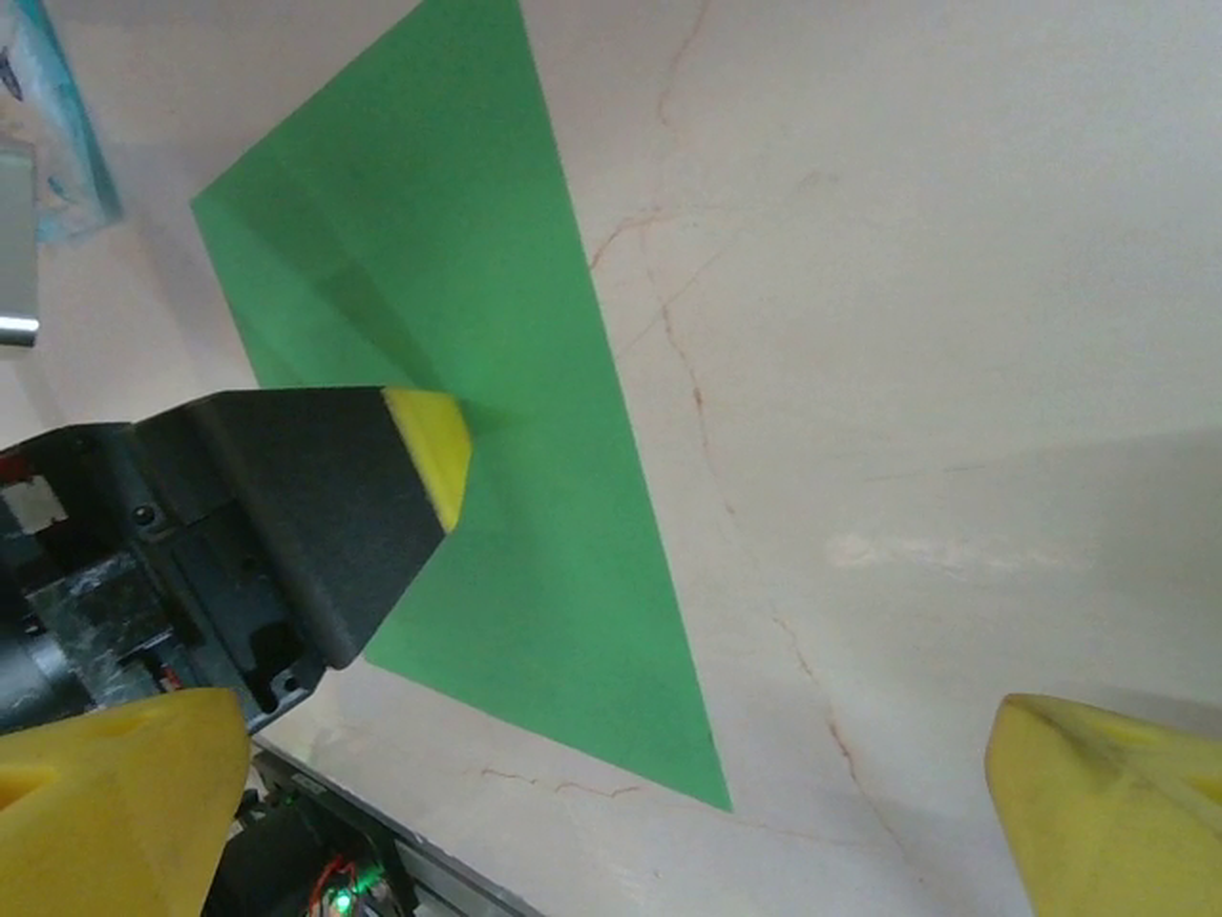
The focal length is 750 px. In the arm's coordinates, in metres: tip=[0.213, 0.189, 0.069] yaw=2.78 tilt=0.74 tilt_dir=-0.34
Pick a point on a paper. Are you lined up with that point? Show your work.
Paper: at (392, 239)
Spot straight below the gripper: (841, 535)
Error right in the image ≈ -0.130 m
Error up in the image ≈ 0.033 m
Image right, in the arm's axes = (cos(yaw), sin(yaw)) = (cos(2.78), sin(2.78)) = (-0.935, 0.354)
Image up, in the arm's axes = (-sin(yaw), cos(yaw)) = (-0.354, -0.935)
Move = error right × image right + error up × image up = -0.130 × (-0.935, 0.354) + 0.033 × (-0.354, -0.935) = (0.110, -0.077) m
New position = tip + move = (0.213, 0.189) + (0.110, -0.077) = (0.323, 0.112) m
Distance to move = √(0.110² + (-0.077)²) = 0.134 m
Lined up (within 0.02 m)? 0.134 ≥ 0.02, so no
